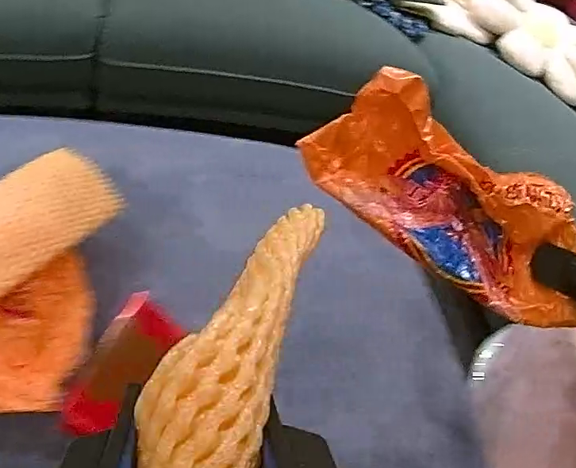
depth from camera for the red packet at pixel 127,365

roughly 24.1 cm

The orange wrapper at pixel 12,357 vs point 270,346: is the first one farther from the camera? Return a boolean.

true

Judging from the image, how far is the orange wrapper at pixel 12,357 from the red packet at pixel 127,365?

roughly 6.2 cm

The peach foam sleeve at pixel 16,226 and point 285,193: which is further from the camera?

point 285,193

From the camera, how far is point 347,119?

roughly 20.9 cm

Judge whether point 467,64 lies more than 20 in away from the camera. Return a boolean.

true

